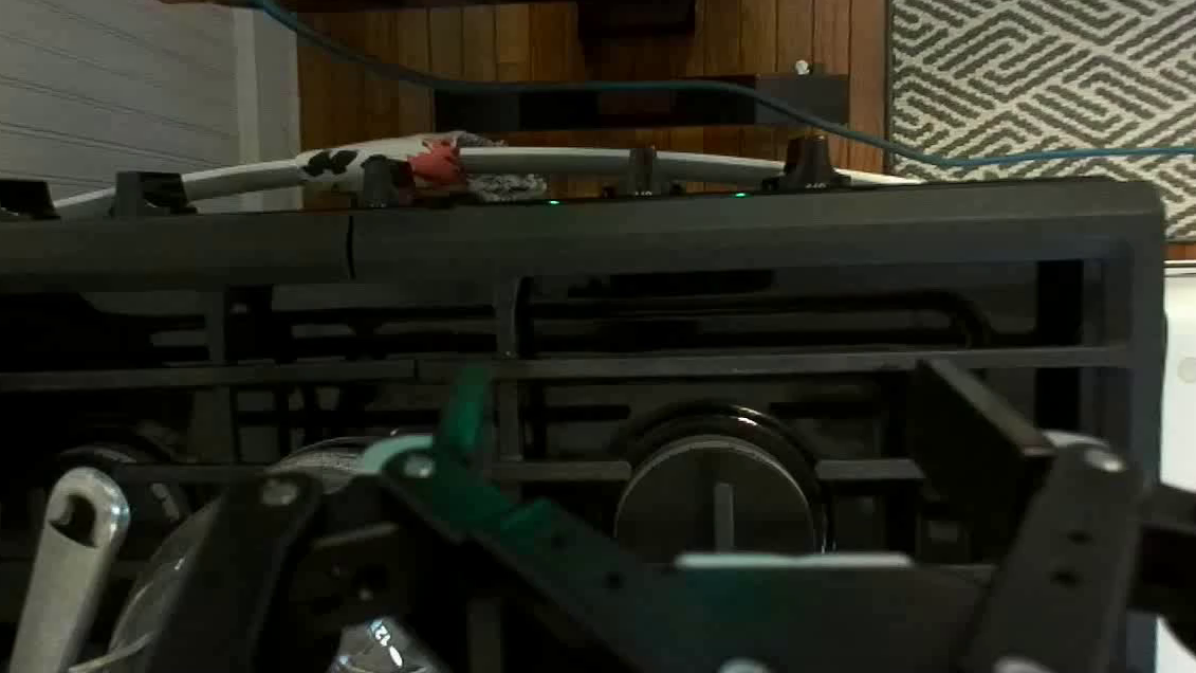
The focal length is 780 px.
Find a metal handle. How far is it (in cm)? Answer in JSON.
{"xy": [70, 568], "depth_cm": 27.2}
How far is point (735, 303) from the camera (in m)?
0.396
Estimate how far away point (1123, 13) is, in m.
1.262
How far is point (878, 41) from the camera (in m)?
1.265
